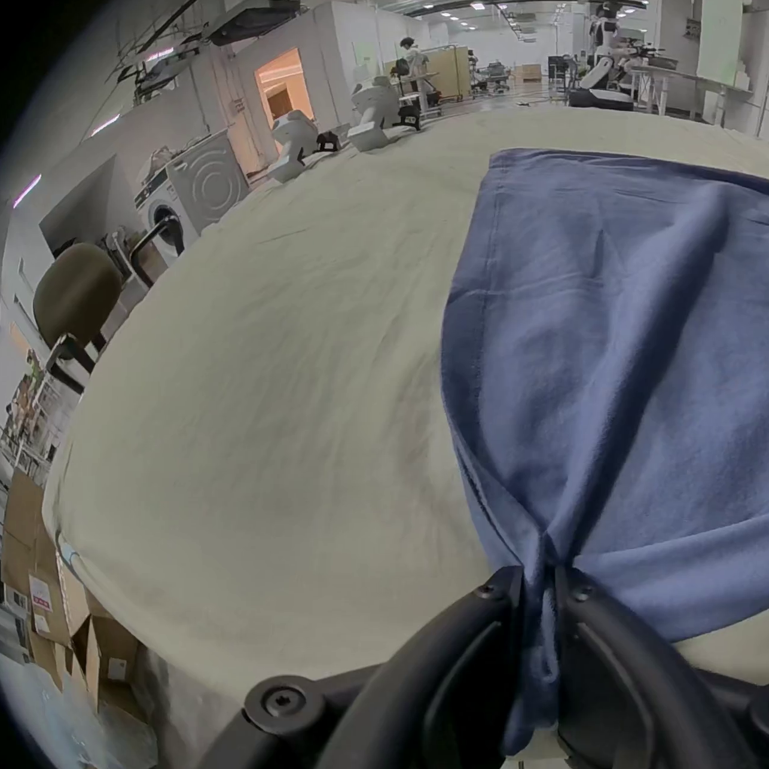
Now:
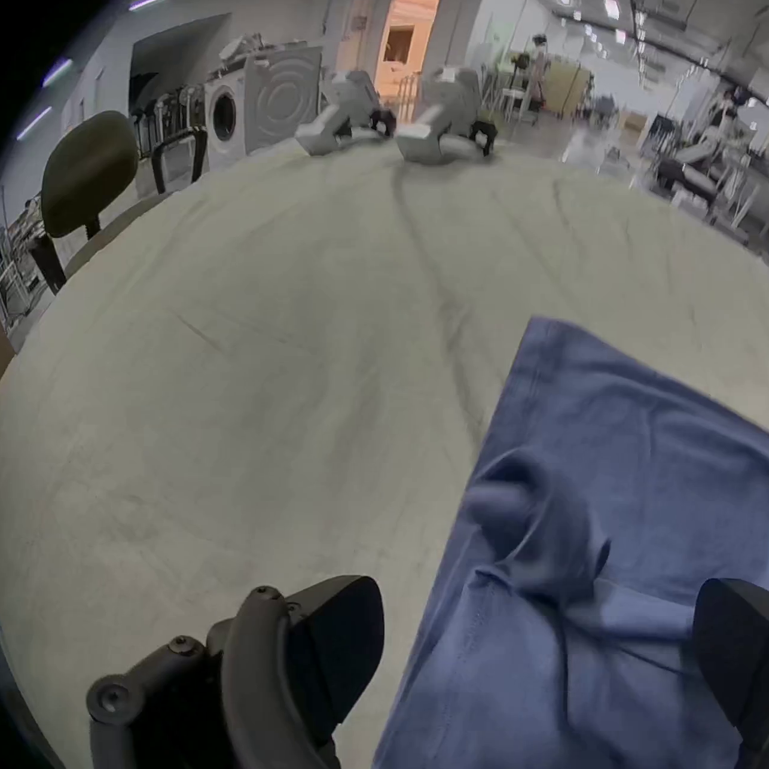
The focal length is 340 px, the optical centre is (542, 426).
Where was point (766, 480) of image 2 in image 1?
[684, 175]
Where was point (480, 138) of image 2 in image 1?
[409, 120]
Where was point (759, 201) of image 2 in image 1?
[674, 92]
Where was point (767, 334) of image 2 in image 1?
[674, 139]
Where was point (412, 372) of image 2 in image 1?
[434, 184]
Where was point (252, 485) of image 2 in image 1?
[357, 236]
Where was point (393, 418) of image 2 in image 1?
[432, 194]
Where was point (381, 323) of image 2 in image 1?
[406, 182]
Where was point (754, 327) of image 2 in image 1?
[660, 137]
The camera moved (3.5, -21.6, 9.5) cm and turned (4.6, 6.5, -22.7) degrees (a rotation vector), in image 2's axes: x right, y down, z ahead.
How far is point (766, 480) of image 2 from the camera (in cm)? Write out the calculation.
Same point in image 1: (684, 175)
Lens distortion: too large to triangulate
Depth by eye ≈ 22.4 cm
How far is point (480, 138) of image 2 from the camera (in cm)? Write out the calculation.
Same point in image 1: (409, 120)
Lens distortion: too large to triangulate
Depth by eye ≈ 50.3 cm
